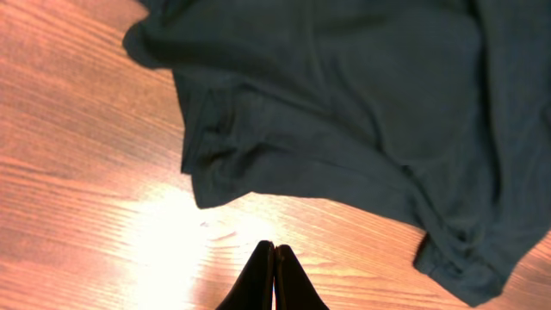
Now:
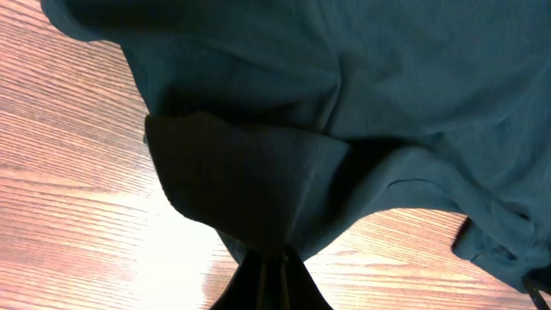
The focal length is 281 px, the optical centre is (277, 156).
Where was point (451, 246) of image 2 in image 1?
[412, 262]
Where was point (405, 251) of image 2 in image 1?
[374, 264]
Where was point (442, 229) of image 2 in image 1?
[404, 246]
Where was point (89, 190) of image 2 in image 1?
[120, 199]
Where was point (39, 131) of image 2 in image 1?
[91, 147]
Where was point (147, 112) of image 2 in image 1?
[180, 137]
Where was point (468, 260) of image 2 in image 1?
[426, 275]
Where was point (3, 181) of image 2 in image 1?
[49, 187]
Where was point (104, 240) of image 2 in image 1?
[123, 245]
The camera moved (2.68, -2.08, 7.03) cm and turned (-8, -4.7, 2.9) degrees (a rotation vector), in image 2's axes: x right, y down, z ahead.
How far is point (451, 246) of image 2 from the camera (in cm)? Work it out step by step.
Same point in image 1: (412, 262)
Lens distortion: small
With the camera's turn undone = (412, 262) rotated by (8, 4.7, -2.9) degrees = (440, 215)
Parallax in y = 215 - 246 = -31 px
Pixels from centre = 215 - 156 = 59 px
Depth = (focal length * move down - pixels from centre * move ahead) / parallax = (281 * (-2.08) - 59 * 7.03) / (-31) = (-584.48 - 414.77) / (-31) = -999.25 / (-31) = 32.2 cm
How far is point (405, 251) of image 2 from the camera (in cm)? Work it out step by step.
Same point in image 1: (374, 264)
Lens distortion: small
With the camera's turn undone = (374, 264) rotated by (8, 4.7, -2.9) degrees = (400, 218)
Parallax in y = 218 - 251 = -33 px
Pixels from centre = 218 - 156 = 62 px
Depth = (focal length * move down - pixels from centre * move ahead) / parallax = (281 * (-2.08) - 62 * 7.03) / (-33) = (-584.48 - 435.86) / (-33) = -1020.34 / (-33) = 30.9 cm
